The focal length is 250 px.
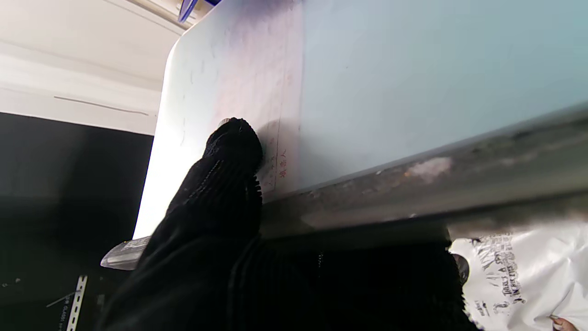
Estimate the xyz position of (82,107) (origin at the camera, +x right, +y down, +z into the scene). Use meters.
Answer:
(-0.583, -0.158, 0.693)

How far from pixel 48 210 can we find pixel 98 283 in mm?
560

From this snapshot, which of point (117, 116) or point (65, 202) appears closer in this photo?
point (117, 116)

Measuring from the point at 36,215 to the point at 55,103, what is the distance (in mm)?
1369

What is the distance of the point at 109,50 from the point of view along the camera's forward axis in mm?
581

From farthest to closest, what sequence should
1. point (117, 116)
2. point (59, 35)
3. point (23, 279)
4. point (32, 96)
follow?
point (23, 279)
point (117, 116)
point (32, 96)
point (59, 35)

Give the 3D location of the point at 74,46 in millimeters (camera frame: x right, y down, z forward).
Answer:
(-479, -260, 546)

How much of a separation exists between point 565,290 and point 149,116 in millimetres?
1316

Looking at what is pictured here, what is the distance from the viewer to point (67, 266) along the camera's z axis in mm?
1561

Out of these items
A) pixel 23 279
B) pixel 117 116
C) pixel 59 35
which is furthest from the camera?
pixel 23 279

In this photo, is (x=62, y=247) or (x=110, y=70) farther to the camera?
(x=62, y=247)

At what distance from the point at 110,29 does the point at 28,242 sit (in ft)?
5.622

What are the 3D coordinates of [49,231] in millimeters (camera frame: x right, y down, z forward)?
(-1516, 421, 1553)

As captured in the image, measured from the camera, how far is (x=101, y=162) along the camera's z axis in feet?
5.847

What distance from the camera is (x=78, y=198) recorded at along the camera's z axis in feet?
5.447

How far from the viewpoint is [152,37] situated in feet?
1.910

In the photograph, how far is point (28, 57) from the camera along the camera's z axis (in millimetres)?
534

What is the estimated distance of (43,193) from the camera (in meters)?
1.549

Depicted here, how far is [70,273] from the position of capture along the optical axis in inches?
61.26

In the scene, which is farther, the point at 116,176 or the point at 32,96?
the point at 116,176

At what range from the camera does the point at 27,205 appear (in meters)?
1.497

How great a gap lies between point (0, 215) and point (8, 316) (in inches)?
22.07

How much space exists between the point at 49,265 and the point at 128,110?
58.53 inches
